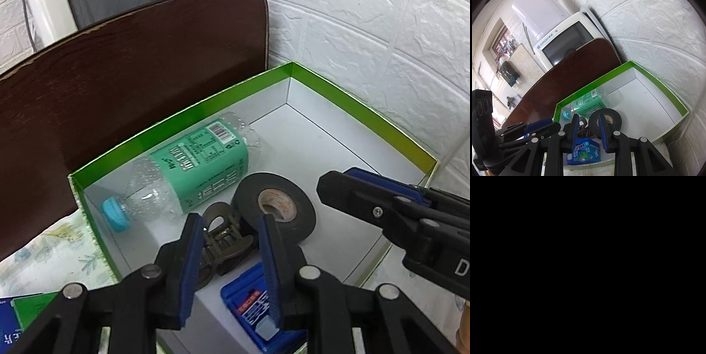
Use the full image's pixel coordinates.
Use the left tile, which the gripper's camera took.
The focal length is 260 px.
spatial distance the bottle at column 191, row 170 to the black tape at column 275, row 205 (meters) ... 0.075
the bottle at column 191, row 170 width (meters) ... 0.058
